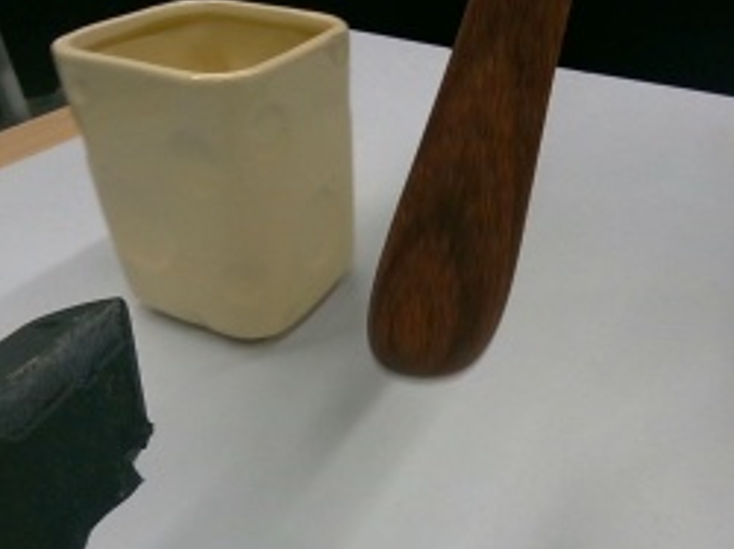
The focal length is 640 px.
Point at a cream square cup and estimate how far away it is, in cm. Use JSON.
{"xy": [206, 80], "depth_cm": 19.1}
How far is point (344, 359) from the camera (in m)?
0.259
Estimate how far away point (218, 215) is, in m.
0.221
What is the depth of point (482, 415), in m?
0.237
